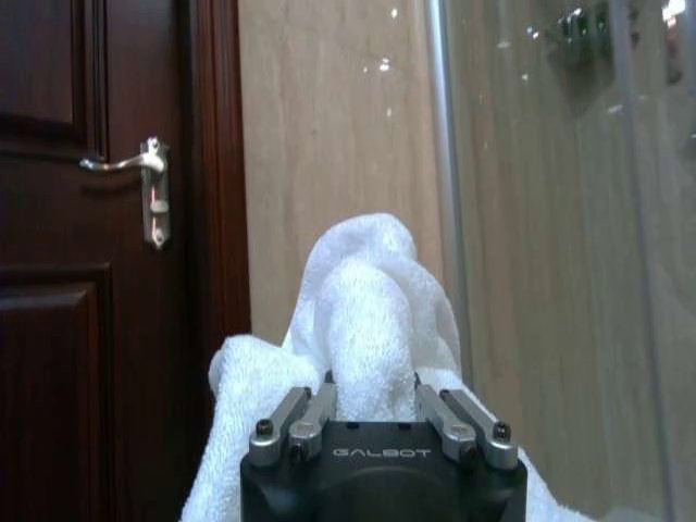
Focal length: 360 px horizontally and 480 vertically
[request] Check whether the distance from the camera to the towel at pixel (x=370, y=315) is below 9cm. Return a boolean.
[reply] false
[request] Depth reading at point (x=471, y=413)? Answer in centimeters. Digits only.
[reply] 15
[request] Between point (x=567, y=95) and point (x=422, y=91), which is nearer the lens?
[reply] point (x=567, y=95)
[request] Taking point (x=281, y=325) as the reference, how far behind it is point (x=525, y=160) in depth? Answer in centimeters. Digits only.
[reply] 10
